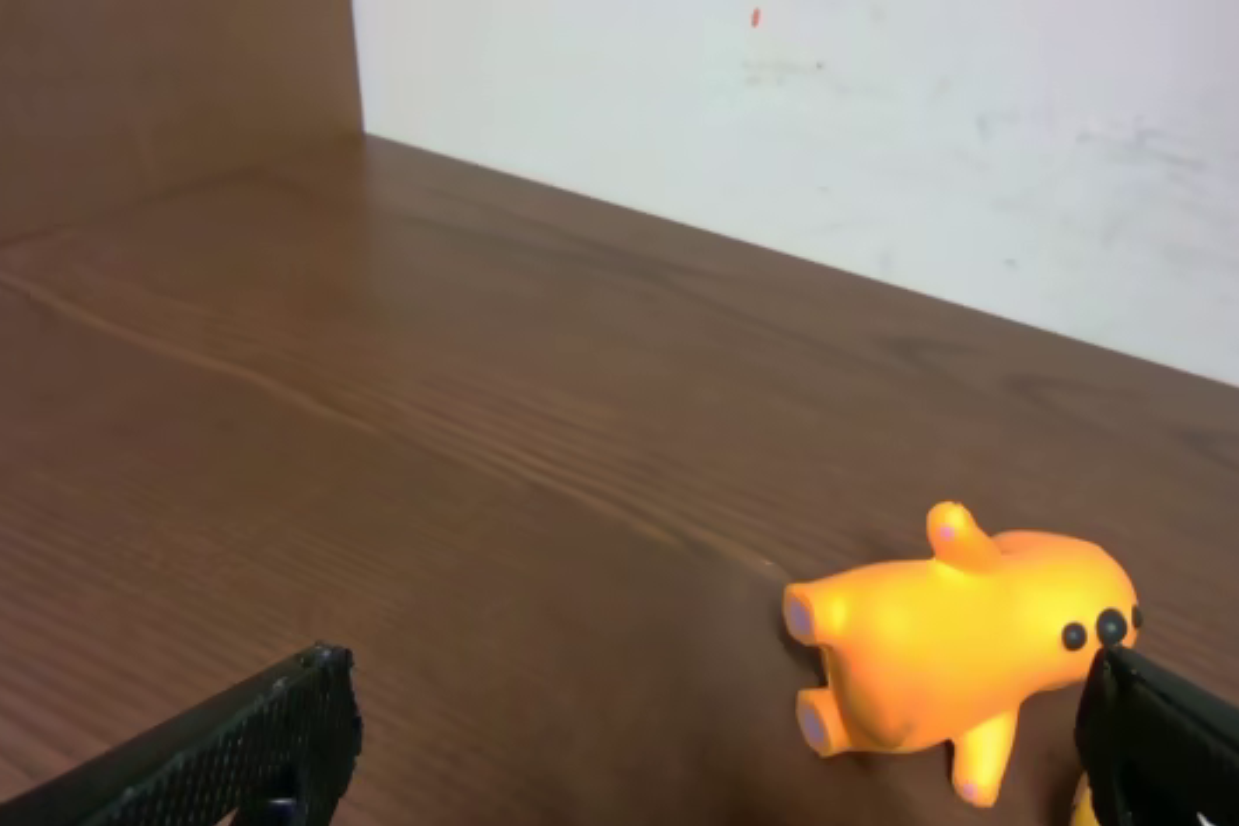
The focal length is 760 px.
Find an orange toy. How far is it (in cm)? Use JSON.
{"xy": [960, 631], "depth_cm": 24.5}
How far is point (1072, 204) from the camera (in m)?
0.537
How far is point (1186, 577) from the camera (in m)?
0.381
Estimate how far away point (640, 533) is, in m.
0.345
